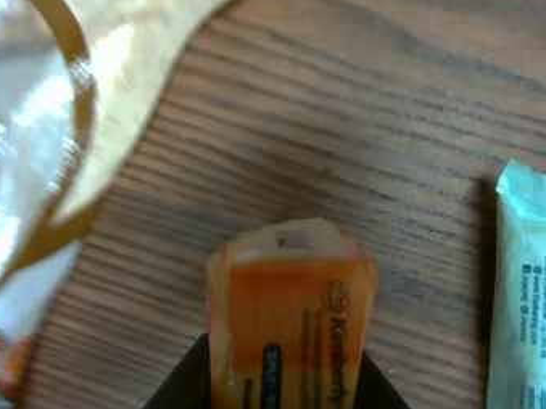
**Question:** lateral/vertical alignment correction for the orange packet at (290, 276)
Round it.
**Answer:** About 0 centimeters right and 3 centimeters up.

